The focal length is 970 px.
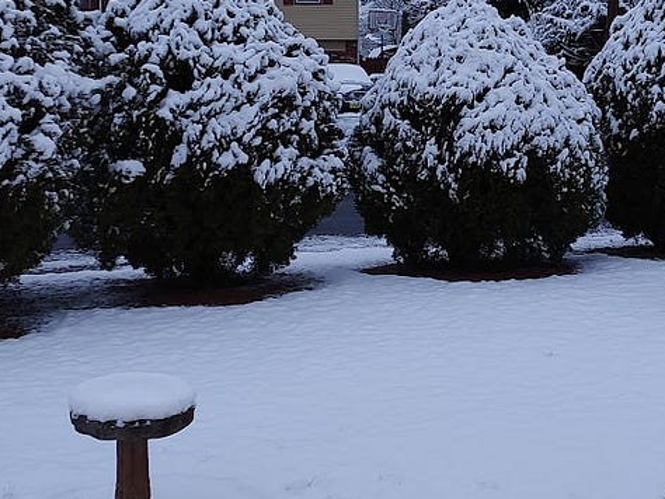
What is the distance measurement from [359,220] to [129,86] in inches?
311

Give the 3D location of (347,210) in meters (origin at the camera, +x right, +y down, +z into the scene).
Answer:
(0.28, -0.71, 17.99)

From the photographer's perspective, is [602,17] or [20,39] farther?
[602,17]

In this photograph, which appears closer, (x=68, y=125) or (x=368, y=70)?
(x=68, y=125)

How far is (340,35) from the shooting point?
112 ft

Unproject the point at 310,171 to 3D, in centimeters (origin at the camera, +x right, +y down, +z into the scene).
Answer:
(-19, -72, 900)

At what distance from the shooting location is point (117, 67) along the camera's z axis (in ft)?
29.5

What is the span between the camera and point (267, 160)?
8799 mm

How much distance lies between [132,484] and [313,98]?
5.30 metres

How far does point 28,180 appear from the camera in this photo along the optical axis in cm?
795

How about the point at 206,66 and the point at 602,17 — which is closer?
the point at 206,66

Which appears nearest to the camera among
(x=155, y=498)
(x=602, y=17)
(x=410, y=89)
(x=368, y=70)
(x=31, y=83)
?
(x=155, y=498)

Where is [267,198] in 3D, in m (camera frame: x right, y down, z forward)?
(-0.57, -0.47, 8.89)

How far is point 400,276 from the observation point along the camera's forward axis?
10.1m

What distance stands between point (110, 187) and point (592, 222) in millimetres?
4860

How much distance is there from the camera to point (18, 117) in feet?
25.9

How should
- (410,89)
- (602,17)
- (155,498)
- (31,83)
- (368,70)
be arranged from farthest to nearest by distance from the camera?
(368,70)
(602,17)
(410,89)
(31,83)
(155,498)

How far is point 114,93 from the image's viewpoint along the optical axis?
29.3 feet

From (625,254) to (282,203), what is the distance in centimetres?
457

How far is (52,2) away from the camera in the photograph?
28.0ft

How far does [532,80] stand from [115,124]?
3974mm

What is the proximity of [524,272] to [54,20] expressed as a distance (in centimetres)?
514

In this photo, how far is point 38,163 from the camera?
8004 millimetres
